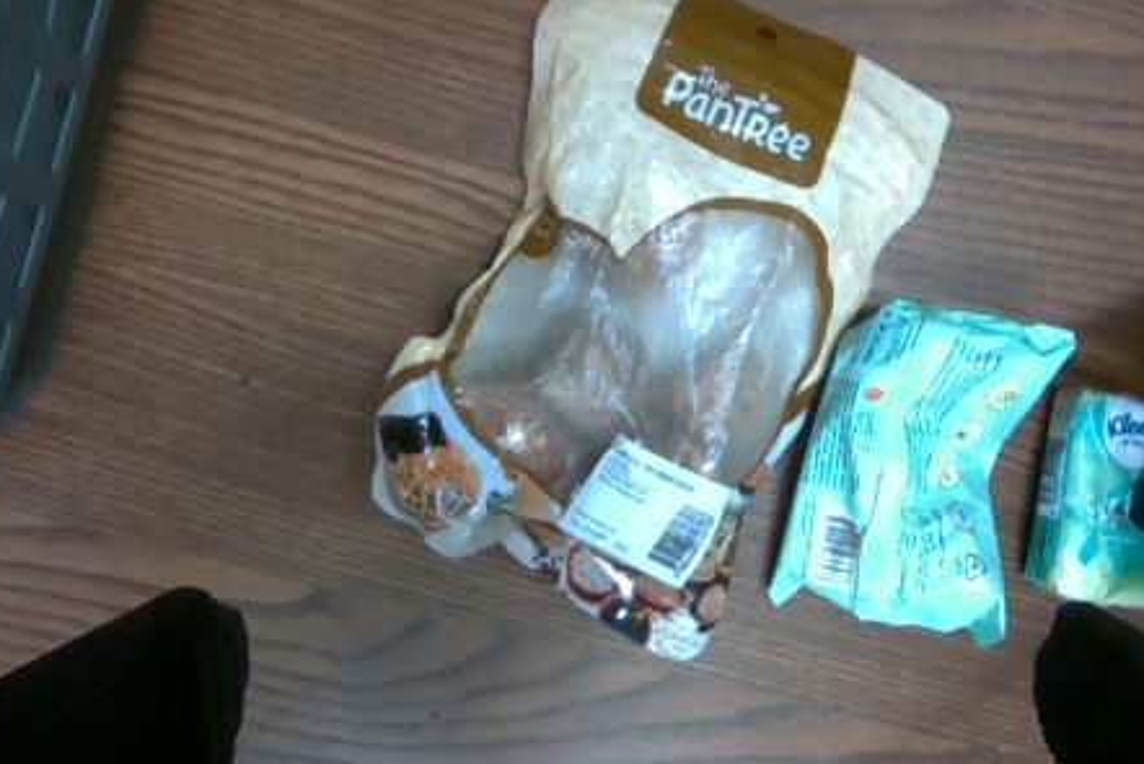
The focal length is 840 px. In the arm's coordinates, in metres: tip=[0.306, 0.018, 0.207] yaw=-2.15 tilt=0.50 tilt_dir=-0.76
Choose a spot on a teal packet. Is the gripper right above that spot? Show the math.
Teal packet: at (938, 379)
Going straight down, the gripper lands at: (578, 465)
Error right in the image ≈ 0.122 m
Error up in the image ≈ 0.029 m
Image right, in the arm's axes = (cos(yaw), sin(yaw)) = (cos(-2.15), sin(-2.15)) = (-0.547, -0.837)
Image up, in the arm's axes = (-sin(yaw), cos(yaw)) = (0.837, -0.547)
Move = error right × image right + error up × image up = 0.122 × (-0.547, -0.837) + 0.029 × (0.837, -0.547) = (-0.042, -0.118) m
Target = tip + move = (0.306, 0.018) + (-0.042, -0.118) = (0.264, -0.100) m
Distance to move = √((-0.042)² + (-0.118)²) = 0.125 m
Lined up (within 0.02 m)? 0.125 ≥ 0.02, so no
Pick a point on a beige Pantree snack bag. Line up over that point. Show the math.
Beige Pantree snack bag: at (588, 418)
Going straight down, the gripper lands at: (578, 465)
Error right in the image ≈ 0.003 m
Error up in the image ≈ 0.016 m
Image right, in the arm's axes = (cos(yaw), sin(yaw)) = (cos(-2.15), sin(-2.15)) = (-0.547, -0.837)
Image up, in the arm's axes = (-sin(yaw), cos(yaw)) = (0.837, -0.547)
Move = error right × image right + error up × image up = 0.003 × (-0.547, -0.837) + 0.016 × (0.837, -0.547) = (0.012, -0.011) m
Target = tip + move = (0.306, 0.018) + (0.012, -0.011) = (0.318, 0.007) m
Distance to move = √(0.012² + (-0.011)²) = 0.016 m
Lined up to begin with (within 0.02 m)? 0.016 < 0.02, so yes
